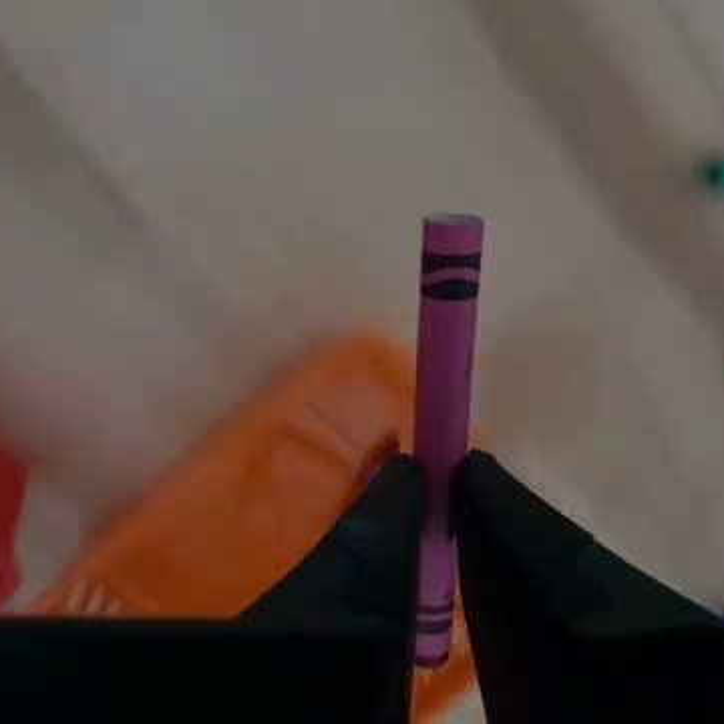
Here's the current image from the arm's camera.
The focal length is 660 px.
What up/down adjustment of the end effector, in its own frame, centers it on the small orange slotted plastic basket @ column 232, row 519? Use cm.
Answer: 7.7 down
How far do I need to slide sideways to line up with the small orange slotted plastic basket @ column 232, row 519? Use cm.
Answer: 6.1 to the left
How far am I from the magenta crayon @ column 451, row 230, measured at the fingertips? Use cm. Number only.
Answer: 4.5
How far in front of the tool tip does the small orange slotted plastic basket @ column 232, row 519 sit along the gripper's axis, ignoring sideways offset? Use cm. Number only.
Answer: 10.1
